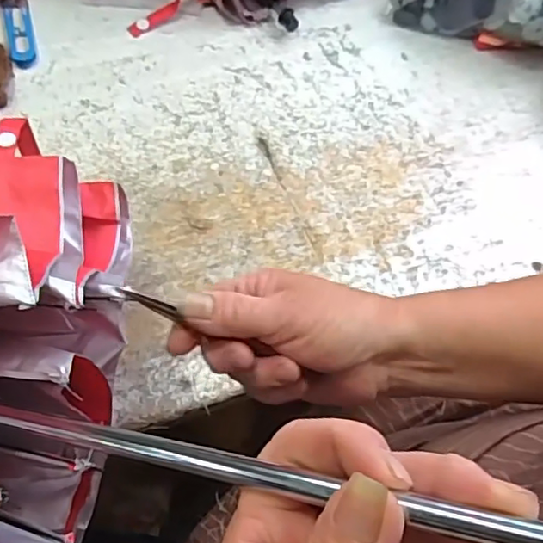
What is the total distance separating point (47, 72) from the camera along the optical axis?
0.578m

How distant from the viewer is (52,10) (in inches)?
24.54

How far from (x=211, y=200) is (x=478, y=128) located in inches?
10.14

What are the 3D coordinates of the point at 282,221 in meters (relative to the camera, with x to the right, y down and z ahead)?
(0.007, -0.039, 0.519)

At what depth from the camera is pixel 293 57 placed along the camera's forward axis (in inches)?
24.58

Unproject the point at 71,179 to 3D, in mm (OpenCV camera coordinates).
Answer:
(-130, -58, 389)

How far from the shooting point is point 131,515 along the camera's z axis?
943 mm

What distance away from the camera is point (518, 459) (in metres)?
0.286

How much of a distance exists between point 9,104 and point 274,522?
499mm

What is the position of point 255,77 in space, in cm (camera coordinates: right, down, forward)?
(-1.9, -17.9, 60.3)

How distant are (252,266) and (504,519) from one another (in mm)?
355

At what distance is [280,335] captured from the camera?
1.020 ft

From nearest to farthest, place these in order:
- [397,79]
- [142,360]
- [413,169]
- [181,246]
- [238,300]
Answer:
[238,300]
[142,360]
[181,246]
[413,169]
[397,79]

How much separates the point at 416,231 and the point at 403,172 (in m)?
0.063

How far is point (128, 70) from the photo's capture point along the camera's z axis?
592 mm

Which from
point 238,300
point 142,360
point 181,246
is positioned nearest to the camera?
point 238,300

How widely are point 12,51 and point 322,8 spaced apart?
308 mm

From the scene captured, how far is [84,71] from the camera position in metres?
0.583

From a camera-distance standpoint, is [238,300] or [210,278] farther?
[210,278]

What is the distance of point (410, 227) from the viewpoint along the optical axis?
1.740 feet

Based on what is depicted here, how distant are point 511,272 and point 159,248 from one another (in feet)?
0.945

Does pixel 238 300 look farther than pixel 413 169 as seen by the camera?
No
